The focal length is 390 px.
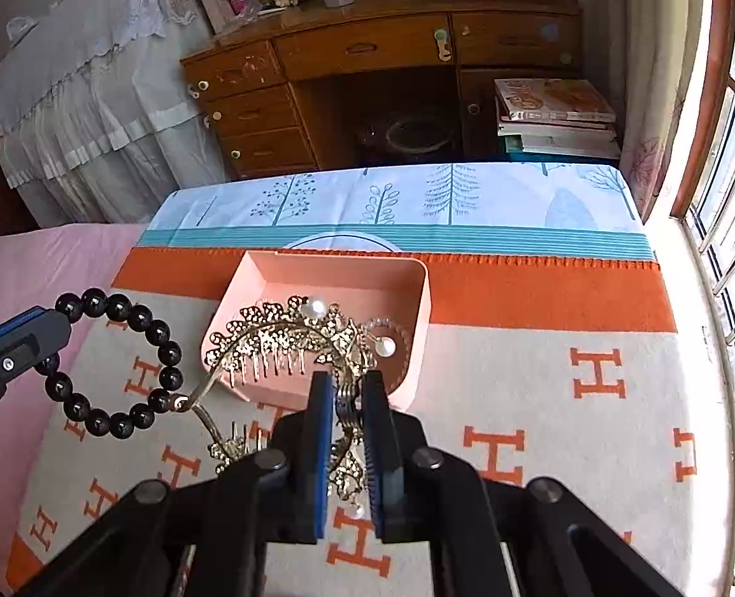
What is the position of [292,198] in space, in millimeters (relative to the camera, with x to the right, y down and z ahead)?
(-96, -128, 483)

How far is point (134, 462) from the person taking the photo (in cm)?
30.5

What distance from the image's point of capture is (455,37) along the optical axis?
80.6cm

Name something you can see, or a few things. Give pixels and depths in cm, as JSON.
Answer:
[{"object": "tray", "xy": [423, 301], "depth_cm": 29.5}, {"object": "gold hair comb tiara", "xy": [279, 332], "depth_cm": 13.4}]

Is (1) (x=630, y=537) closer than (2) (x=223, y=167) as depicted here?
Yes

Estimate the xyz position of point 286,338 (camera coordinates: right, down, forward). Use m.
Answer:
(-0.028, 0.014, 0.134)

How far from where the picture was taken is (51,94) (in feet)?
3.544

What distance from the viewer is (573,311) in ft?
1.003

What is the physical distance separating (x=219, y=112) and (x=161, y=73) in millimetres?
268

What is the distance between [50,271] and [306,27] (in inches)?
37.44

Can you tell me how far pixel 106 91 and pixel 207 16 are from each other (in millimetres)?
470

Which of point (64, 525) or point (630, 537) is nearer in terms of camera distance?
point (630, 537)

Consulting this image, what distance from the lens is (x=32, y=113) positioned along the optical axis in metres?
1.158

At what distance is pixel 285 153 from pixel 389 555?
1.261m

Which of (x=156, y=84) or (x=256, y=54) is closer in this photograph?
(x=256, y=54)

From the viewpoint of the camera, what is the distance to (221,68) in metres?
0.987

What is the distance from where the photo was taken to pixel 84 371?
1.268 feet

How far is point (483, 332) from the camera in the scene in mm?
316
